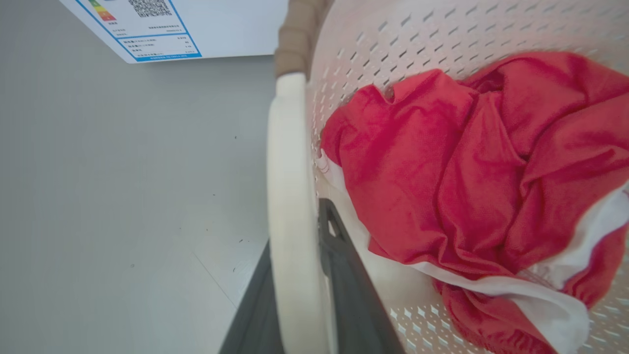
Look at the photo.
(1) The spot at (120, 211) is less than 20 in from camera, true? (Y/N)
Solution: Y
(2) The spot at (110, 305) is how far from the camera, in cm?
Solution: It's roughly 22.7 cm from the lens.
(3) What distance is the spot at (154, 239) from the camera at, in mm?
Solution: I'd say 227 mm.
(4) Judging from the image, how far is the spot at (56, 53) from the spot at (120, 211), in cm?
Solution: That's roughly 18.0 cm.
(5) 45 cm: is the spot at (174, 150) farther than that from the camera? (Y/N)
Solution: N
